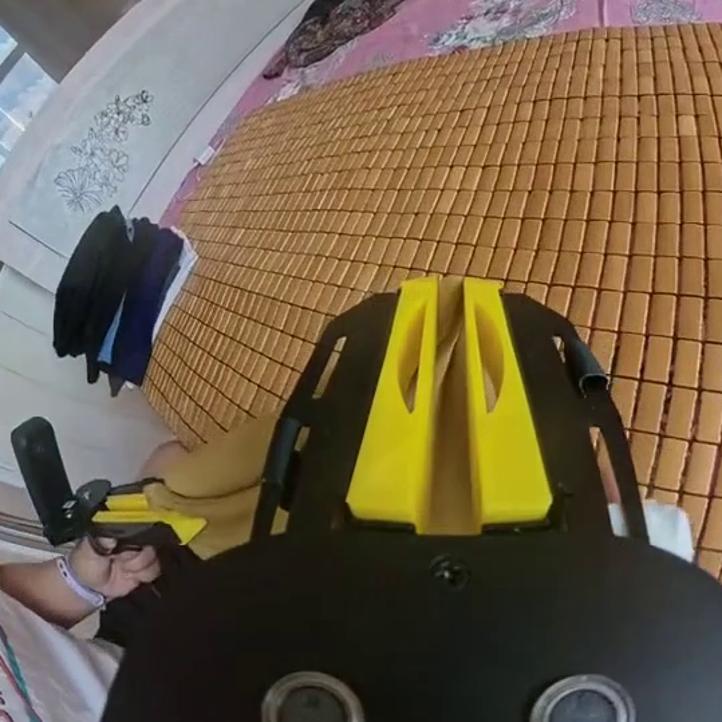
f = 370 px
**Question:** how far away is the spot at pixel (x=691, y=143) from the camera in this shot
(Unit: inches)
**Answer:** 8.5 in

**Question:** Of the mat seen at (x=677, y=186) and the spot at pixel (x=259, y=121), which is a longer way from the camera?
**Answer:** The spot at pixel (x=259, y=121)

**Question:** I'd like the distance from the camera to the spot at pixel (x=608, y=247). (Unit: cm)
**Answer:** 25.8 cm

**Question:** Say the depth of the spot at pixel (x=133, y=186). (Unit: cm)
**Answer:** 90.3 cm

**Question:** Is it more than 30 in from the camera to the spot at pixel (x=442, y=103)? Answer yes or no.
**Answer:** No

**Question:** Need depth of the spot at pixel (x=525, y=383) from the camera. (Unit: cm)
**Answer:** 7.7 cm

